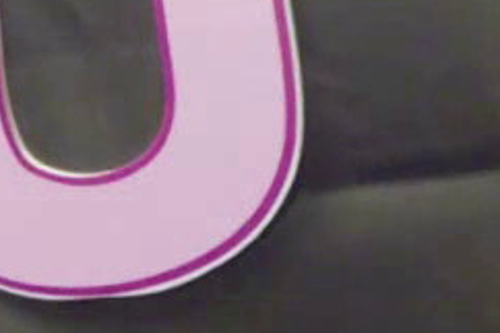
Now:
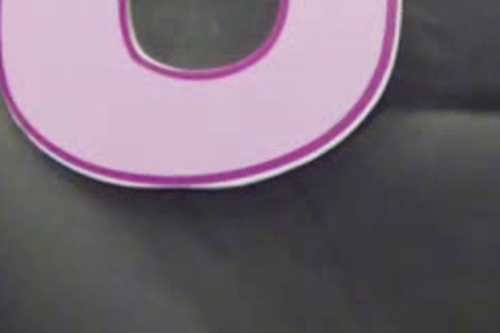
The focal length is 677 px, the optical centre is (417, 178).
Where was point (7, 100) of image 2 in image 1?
out of view
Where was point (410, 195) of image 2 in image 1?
[346, 278]
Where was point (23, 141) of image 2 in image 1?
out of view
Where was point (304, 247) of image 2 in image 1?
out of view
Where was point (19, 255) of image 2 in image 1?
out of view
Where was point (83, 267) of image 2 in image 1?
out of view
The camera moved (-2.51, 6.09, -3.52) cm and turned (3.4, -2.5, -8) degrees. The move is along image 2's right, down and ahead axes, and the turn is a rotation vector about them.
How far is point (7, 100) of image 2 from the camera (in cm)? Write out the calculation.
Match in image 1: out of view, so can't triangulate
Estimated depth ≈ 35.9 cm
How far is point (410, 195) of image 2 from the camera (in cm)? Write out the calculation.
Match in image 1: (346, 278)
Lens distortion: too large to triangulate
Estimated depth ≈ 36.2 cm
